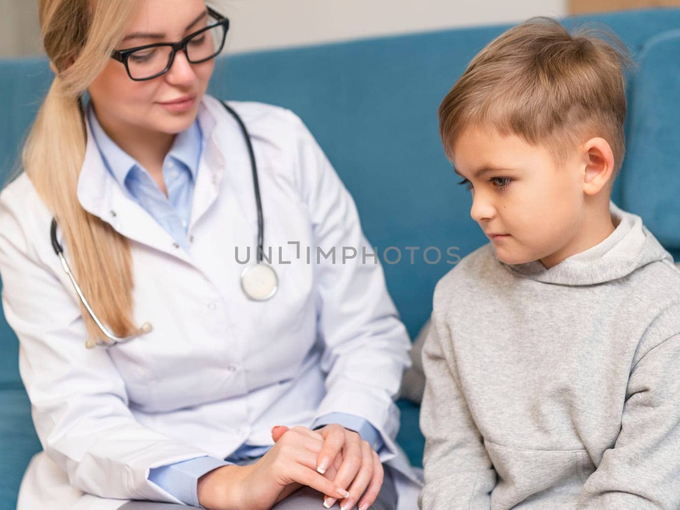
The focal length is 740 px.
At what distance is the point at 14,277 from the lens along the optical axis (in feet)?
3.95

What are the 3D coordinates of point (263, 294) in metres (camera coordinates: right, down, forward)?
(-0.13, 0.06, 1.23)

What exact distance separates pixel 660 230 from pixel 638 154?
0.49ft

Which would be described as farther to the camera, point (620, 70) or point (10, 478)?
point (10, 478)

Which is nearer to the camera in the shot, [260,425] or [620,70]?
[620,70]

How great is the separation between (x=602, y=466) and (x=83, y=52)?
3.05 ft

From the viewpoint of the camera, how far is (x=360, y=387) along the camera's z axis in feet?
4.08

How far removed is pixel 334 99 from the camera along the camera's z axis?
1641 mm

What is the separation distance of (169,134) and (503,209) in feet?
2.13

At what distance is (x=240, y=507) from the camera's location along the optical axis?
105cm

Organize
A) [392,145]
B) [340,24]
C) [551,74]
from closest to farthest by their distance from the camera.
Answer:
[551,74], [392,145], [340,24]

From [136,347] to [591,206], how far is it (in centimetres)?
72

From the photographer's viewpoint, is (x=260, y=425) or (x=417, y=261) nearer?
(x=260, y=425)

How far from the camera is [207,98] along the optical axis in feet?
4.49

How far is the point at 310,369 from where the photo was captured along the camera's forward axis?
1.38 meters

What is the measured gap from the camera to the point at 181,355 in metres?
1.19

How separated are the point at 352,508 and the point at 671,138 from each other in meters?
0.89

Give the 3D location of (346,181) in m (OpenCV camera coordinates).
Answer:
(0.01, -0.16, 1.64)

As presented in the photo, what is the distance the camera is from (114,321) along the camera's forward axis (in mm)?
1166

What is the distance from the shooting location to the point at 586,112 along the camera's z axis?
0.94m

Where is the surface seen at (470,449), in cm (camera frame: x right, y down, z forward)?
(19, 28, 108)

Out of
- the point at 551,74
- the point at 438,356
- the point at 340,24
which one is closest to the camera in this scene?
the point at 551,74

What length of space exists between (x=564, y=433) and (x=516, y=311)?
18cm
